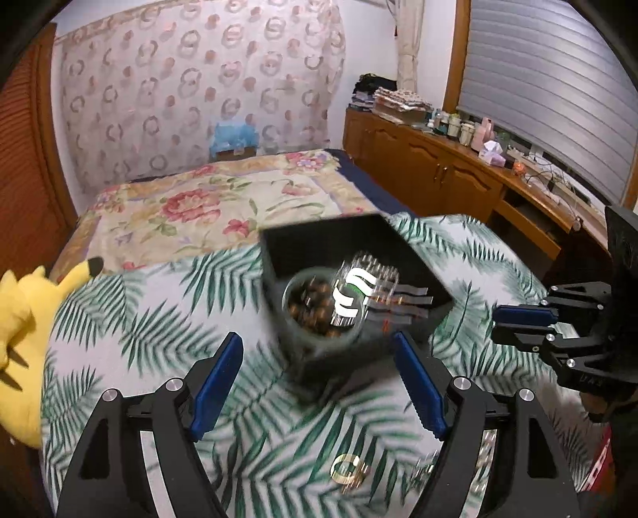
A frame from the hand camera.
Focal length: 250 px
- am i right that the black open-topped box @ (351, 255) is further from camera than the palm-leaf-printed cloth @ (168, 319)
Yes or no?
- yes
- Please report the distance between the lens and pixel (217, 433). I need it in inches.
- approximately 5.4 inches
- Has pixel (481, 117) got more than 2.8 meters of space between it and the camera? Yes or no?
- no
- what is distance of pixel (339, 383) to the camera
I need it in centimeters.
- approximately 17.6 centimeters
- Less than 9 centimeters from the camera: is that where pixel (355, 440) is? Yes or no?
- no
